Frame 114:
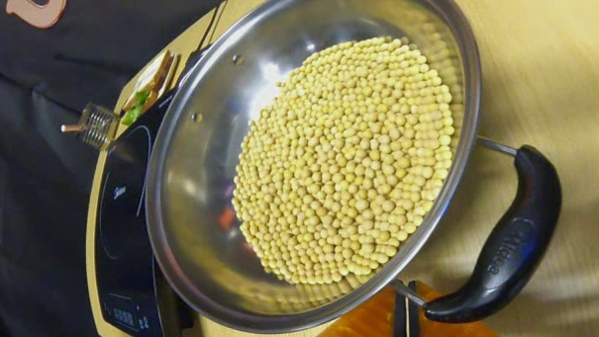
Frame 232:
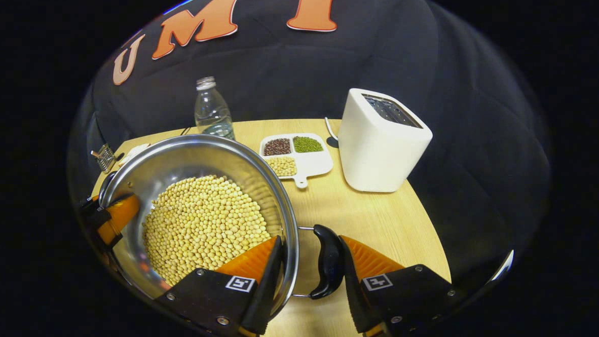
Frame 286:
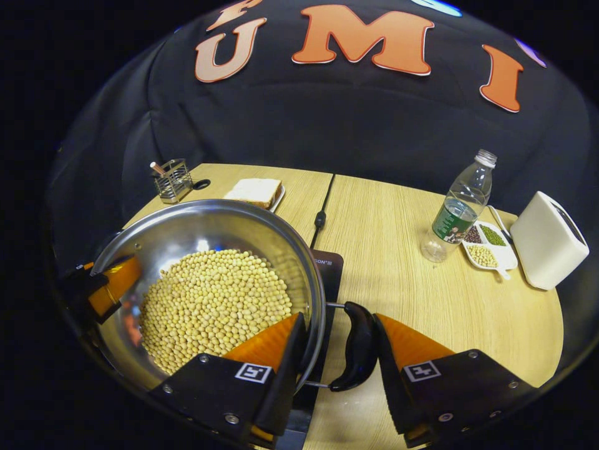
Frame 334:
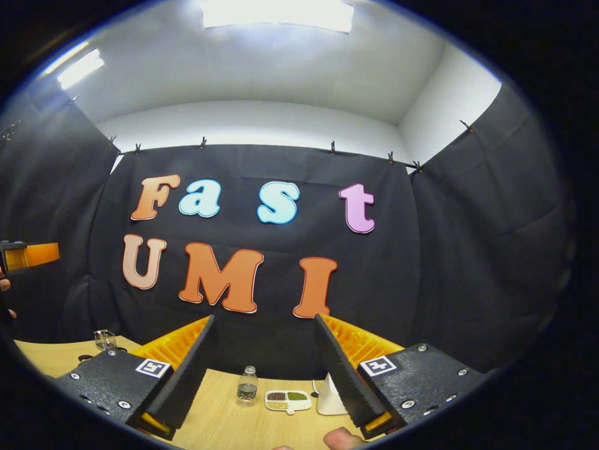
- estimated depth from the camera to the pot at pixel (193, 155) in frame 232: 19.7 cm
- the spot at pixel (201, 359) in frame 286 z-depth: 6.6 cm
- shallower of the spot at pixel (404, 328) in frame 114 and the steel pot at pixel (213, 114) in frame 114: the spot at pixel (404, 328) in frame 114
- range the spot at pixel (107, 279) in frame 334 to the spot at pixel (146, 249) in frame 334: 25.6 cm
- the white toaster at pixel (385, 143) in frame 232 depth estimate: 21.9 cm
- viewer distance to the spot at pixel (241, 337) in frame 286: 14.6 cm
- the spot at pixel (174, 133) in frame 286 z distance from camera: 52.9 cm
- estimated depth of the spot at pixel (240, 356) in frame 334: 52.1 cm
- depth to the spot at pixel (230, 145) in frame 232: 18.5 cm
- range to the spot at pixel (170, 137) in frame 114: 24.5 cm
